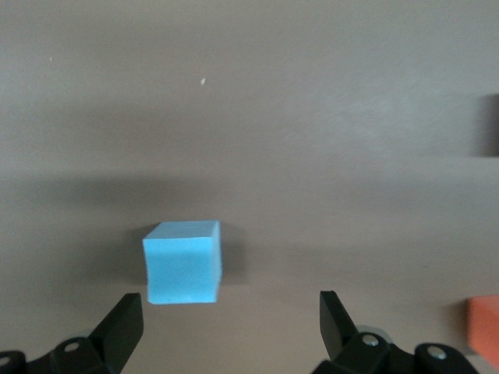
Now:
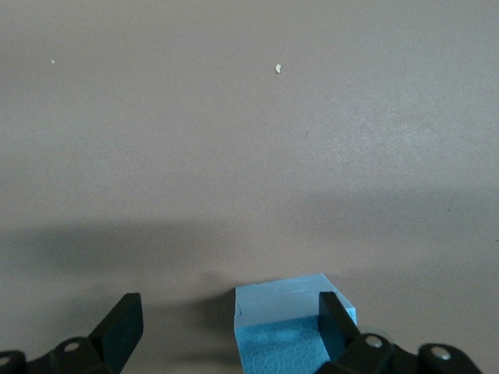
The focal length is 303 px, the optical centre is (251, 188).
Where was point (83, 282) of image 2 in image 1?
[66, 203]
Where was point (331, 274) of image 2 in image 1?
[227, 217]
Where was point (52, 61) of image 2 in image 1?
[51, 54]
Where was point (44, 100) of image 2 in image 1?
[45, 80]
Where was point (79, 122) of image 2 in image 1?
[67, 98]
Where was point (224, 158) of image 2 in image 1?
[163, 133]
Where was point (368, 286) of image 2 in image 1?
[251, 228]
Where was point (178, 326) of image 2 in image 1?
[125, 237]
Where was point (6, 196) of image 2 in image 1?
[18, 142]
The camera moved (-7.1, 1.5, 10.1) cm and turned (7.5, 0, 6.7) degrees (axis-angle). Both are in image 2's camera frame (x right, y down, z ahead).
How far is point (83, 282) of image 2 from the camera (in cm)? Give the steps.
Same point in image 1: (66, 203)
Lens distortion: small
With the camera's turn undone = (66, 203) rotated by (-7.5, 0, -6.7) degrees = (68, 265)
Parallax in y = 265 - 282 = -17 px
Pixels from centre = 265 - 188 = 77 px
Depth = (focal length * move down - pixels from centre * move ahead) / parallax = (303 * 1.5 - 77 * 10.1) / (-17) = (454.5 - 777.7) / (-17) = -323.2 / (-17) = 19.0 cm
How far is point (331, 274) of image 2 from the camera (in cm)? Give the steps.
Same point in image 1: (227, 217)
Lens distortion: small
With the camera's turn undone = (227, 217) rotated by (-7.5, 0, -6.7) degrees = (232, 260)
Parallax in x = 232 - 331 = -99 px
Pixels from centre = 232 - 251 = -19 px
Depth = (focal length * move right - pixels from centre * move ahead) / parallax = (303 * (-7.1) - (-19) * 10.1) / (-99) = (-2151.3 - (-191.9)) / (-99) = -1959.4 / (-99) = 19.8 cm
